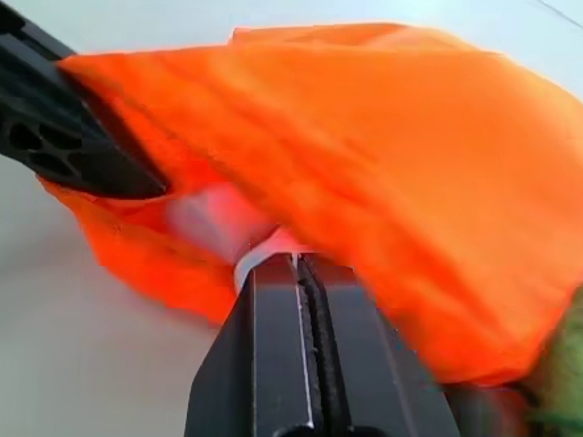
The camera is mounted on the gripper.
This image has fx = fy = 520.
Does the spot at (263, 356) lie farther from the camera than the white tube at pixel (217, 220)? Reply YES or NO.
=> NO.
